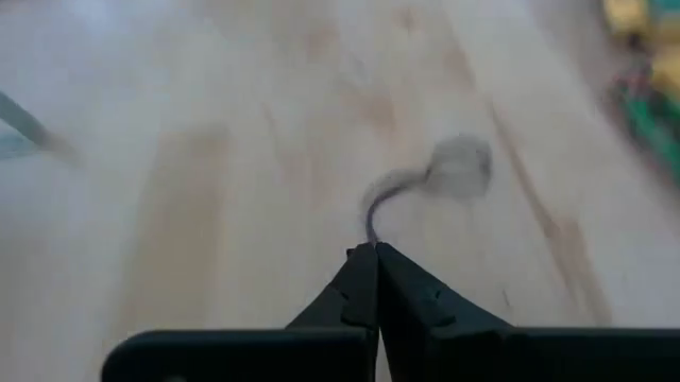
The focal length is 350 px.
depth of point [566, 250]
Answer in cm. Round it. Return JSON.
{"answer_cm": 13}
Is point [634, 38] in excess of 30cm from the lens? Return JSON.
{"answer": false}
depth of point [643, 308]
Answer in cm. Round it. Return JSON.
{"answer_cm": 11}
